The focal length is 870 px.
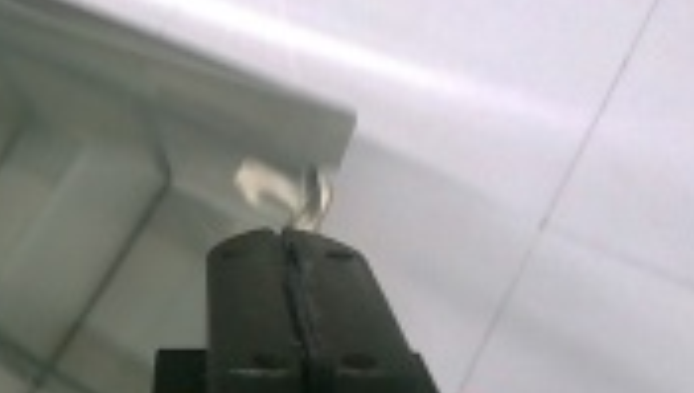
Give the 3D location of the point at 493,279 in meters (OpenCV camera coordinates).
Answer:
(0.035, 0.021, 0.217)

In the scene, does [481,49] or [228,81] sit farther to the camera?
[481,49]

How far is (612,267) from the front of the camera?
0.716ft

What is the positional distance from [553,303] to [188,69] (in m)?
0.10

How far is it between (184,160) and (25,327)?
59mm

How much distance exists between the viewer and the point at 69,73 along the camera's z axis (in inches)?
8.02

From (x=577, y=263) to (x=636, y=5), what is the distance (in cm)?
7.8

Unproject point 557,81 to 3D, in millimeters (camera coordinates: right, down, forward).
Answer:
(54, -29, 243)

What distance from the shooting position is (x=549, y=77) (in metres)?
0.24

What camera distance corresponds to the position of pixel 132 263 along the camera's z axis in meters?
0.22

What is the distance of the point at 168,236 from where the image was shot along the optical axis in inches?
8.78

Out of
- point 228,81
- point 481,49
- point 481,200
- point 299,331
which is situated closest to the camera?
point 299,331

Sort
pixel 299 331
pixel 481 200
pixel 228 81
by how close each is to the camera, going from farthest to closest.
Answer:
pixel 481 200, pixel 228 81, pixel 299 331

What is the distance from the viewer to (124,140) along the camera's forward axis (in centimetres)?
20.3

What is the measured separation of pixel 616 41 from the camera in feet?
0.81

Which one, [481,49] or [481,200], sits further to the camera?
[481,49]

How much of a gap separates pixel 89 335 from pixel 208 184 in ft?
0.16

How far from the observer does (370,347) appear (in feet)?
0.28

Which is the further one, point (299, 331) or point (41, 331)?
point (41, 331)

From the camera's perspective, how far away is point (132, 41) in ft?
0.69

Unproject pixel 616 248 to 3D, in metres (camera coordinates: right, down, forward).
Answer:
(0.064, 0.013, 0.221)

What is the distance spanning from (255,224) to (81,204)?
4.7 centimetres

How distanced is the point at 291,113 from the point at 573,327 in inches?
3.30
